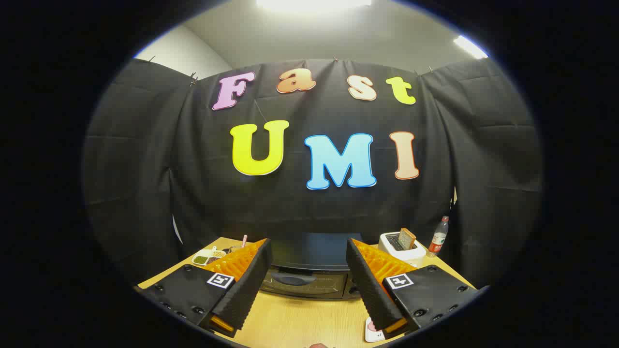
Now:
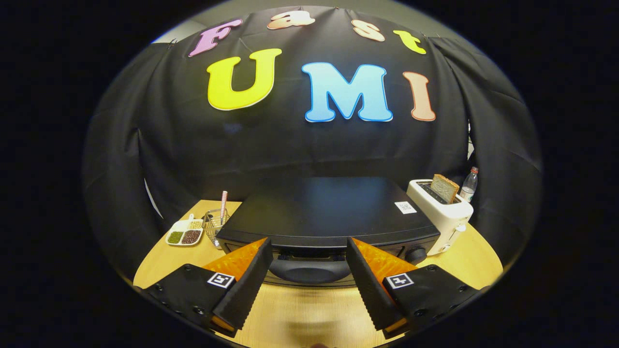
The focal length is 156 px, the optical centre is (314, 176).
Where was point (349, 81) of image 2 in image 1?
[341, 153]
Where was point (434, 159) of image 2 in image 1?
[419, 210]
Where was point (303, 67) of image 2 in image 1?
[306, 140]
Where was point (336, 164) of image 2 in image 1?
[330, 221]
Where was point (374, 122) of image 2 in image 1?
[360, 187]
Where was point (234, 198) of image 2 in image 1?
[250, 240]
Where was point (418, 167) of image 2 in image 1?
[400, 219]
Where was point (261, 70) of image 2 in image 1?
[273, 142]
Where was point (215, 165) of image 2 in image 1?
[237, 214]
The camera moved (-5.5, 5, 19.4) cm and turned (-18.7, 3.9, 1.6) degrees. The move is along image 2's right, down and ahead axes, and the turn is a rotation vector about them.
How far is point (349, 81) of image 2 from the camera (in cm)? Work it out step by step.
Match in image 1: (341, 153)
Lens distortion: too large to triangulate
Depth ~ 46.5 cm
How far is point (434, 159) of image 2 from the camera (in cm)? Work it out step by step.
Match in image 1: (419, 210)
Lens distortion: too large to triangulate
Depth ~ 59.9 cm
